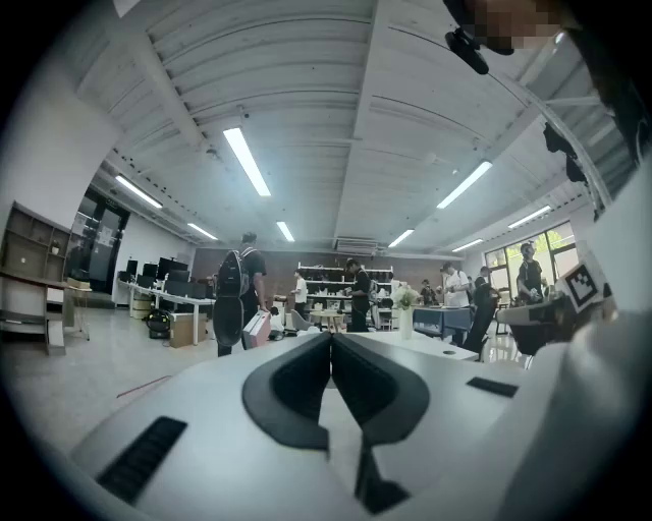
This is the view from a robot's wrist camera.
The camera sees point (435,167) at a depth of 1.9 meters.
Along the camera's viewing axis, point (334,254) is 5.2 meters out.
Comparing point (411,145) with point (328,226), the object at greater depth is point (328,226).
